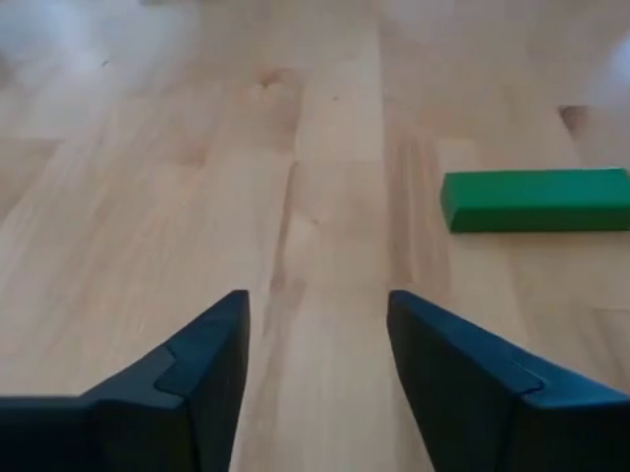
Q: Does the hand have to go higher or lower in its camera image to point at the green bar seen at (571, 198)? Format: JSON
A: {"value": "up"}
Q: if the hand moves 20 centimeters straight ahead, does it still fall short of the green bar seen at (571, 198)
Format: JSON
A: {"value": false}
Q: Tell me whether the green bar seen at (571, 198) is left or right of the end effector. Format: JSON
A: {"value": "right"}
